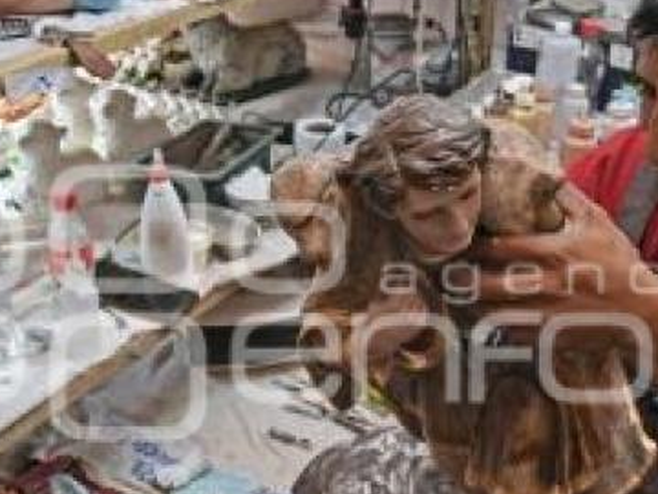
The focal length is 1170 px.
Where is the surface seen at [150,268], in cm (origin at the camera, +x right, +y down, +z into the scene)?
(-29, 4, 197)

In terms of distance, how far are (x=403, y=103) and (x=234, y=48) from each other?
2005mm

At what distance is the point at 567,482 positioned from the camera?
3.52 feet

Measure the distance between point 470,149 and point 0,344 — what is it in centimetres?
116

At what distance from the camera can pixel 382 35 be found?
3221 millimetres

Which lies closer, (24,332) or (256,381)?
(24,332)

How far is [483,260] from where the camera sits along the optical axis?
95cm

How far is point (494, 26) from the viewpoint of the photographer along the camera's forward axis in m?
3.21

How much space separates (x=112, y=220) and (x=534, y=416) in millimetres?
1233

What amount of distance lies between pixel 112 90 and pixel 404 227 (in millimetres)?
1598

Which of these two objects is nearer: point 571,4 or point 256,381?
point 256,381

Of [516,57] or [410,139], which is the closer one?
[410,139]

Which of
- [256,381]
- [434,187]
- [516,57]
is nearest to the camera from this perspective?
[434,187]

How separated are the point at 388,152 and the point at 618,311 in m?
0.24

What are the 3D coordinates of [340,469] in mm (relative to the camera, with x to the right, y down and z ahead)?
(17, 302, 1585)

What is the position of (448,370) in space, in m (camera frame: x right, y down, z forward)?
(0.11, 0.11, 1.04)

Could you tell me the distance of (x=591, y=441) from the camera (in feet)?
3.49

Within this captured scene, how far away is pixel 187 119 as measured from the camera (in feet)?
8.36

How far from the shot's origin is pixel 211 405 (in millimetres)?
2263

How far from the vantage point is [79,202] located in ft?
6.96

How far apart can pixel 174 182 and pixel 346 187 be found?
120cm

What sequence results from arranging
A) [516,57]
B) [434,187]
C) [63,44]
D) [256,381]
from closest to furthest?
[434,187] → [63,44] → [256,381] → [516,57]

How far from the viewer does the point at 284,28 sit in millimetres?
3024
